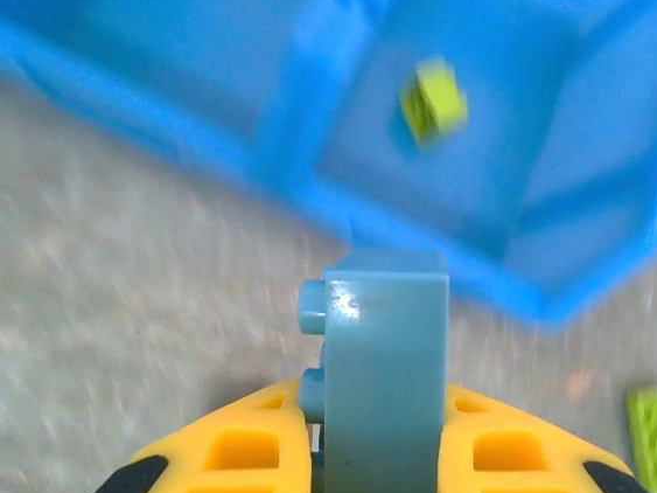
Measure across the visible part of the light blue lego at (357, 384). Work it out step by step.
Actual size ~ 2.5 cm
Opposite edges: (301, 384), (445, 384)
Apparent size = 445 - 301 = 144 px
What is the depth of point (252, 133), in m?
0.258
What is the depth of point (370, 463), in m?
0.072
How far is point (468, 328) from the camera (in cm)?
27.0
